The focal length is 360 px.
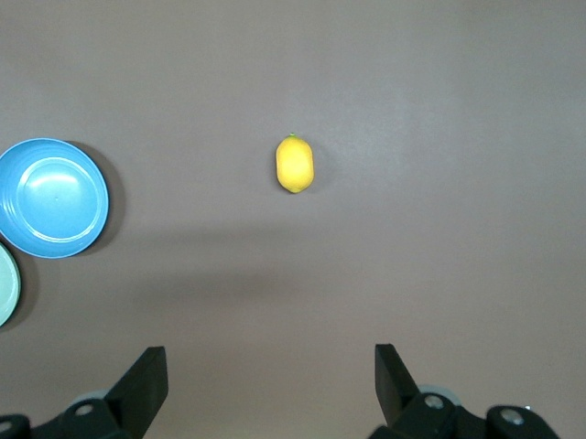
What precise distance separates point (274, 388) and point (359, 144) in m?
0.458

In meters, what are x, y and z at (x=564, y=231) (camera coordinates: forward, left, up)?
(0.599, -0.460, -0.019)

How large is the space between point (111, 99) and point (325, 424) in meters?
0.685

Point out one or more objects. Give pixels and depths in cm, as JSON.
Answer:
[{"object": "lemon", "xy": [295, 164], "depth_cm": 54.0}]

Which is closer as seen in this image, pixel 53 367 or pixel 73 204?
pixel 73 204

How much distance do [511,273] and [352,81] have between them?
42.6 cm

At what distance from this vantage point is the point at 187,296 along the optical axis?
2.040ft

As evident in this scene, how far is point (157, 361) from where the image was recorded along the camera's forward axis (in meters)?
0.138

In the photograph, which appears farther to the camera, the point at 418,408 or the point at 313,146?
the point at 313,146

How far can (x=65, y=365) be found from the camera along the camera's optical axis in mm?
638

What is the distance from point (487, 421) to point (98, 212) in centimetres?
63.1

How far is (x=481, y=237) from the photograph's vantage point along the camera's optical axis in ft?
1.976

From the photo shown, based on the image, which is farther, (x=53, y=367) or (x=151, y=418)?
(x=53, y=367)

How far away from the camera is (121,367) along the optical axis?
637 mm

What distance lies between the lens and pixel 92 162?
57.8 cm

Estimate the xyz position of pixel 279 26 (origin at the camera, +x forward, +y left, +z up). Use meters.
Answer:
(0.568, 0.025, 0.315)

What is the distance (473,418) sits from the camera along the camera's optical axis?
4.15 inches

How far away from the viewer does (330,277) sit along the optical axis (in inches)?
24.19
